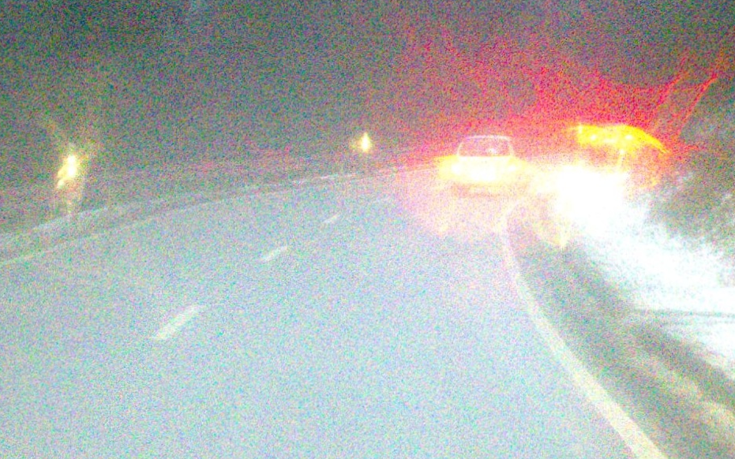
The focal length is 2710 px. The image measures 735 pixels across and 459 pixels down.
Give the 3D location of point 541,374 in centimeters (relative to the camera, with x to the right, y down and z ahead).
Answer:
(113, 93, 1756)

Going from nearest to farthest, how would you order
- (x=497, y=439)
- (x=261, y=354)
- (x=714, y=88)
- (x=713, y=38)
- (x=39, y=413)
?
1. (x=497, y=439)
2. (x=39, y=413)
3. (x=261, y=354)
4. (x=714, y=88)
5. (x=713, y=38)

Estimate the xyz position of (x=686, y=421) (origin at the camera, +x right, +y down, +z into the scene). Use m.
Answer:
(1.74, 1.04, 14.74)

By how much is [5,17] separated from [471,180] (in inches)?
441

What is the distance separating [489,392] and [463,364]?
6.21 feet

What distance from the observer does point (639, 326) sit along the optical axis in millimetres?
22172

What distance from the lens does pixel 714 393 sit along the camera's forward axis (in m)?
16.3

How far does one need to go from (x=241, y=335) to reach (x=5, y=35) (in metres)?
39.3

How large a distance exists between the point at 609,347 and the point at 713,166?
30968 mm

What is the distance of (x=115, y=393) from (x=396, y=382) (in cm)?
180

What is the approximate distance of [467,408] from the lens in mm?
15583

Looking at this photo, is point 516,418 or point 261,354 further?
point 261,354

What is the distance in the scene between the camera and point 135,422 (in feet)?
46.8

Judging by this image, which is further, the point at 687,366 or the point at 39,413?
the point at 687,366

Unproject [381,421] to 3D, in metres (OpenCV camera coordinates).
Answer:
(0.08, 1.02, 14.44)

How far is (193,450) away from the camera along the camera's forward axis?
13.5 m

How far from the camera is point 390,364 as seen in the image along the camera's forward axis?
729 inches

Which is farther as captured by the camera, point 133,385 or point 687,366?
point 687,366

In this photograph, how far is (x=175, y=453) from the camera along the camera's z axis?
12677mm

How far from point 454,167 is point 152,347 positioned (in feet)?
140

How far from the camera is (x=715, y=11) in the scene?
57.9 meters

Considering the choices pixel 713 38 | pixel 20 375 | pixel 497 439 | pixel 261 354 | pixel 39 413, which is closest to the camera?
pixel 497 439

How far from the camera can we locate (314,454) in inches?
516
